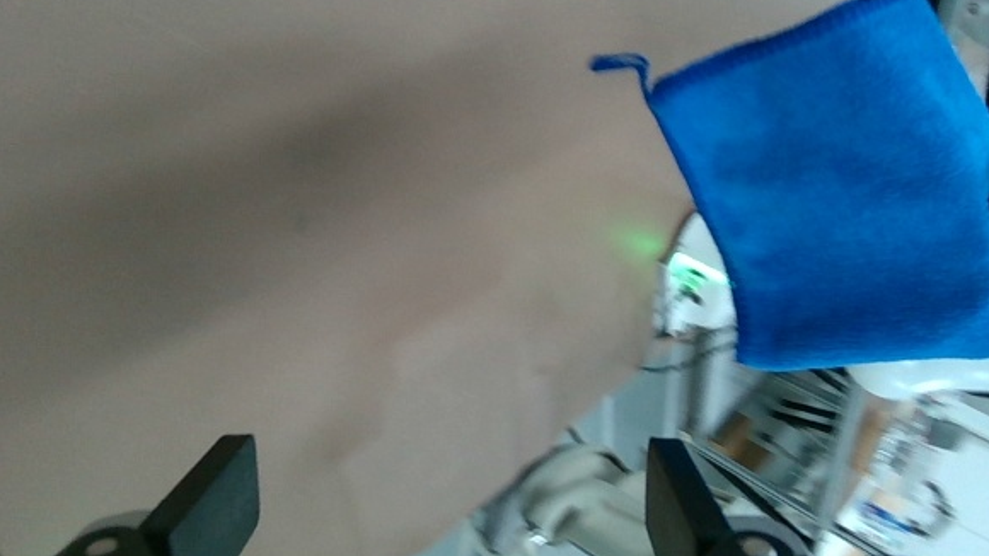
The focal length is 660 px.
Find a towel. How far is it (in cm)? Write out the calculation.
Position in the image: (838, 147)
Edge pixels: (780, 34), (866, 360)
Apparent span = sqrt((866 - 780)**2 + (360 - 34)**2) = 337 px
Real span ~ 14.9 cm
Distance from the camera = focal length * real span / apparent span = 660 * 14.9 / 337 = 29.2 cm
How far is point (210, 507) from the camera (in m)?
0.13
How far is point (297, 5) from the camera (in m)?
0.52
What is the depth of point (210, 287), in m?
0.55
